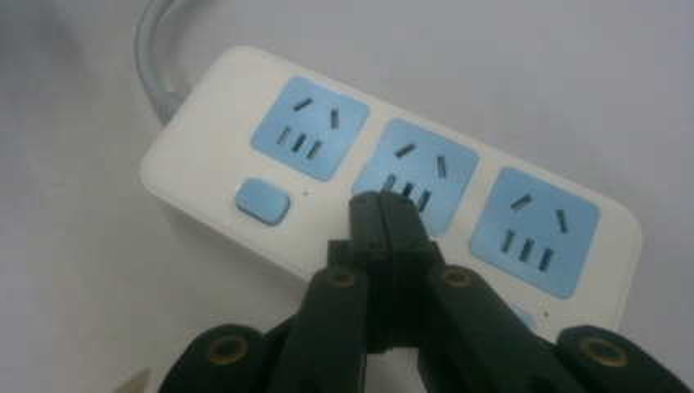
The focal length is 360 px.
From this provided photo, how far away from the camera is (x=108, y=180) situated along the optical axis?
0.525 ft

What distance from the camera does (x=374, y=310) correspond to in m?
0.08

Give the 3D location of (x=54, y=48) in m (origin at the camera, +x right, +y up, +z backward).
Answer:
(-0.152, 0.077, -0.185)

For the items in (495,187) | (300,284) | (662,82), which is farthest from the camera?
(662,82)

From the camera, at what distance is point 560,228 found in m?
0.11

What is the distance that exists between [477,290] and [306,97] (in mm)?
95

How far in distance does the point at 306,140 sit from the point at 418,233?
6.3 cm

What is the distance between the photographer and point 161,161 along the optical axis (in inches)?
5.11

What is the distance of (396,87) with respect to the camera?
16.8 cm

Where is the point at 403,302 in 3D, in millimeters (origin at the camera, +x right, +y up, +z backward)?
(12, -23, -78)

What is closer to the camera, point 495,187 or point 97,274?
point 495,187

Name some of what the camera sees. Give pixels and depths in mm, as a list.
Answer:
- power strip (246,90): 137 mm

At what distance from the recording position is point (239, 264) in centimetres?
14.6

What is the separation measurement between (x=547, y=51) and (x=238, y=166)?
0.15 m

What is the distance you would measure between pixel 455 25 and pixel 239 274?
0.512 feet

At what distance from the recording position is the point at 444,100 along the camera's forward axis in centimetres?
16.4

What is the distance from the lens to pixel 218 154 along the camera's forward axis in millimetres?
129

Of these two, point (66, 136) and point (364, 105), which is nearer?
point (364, 105)
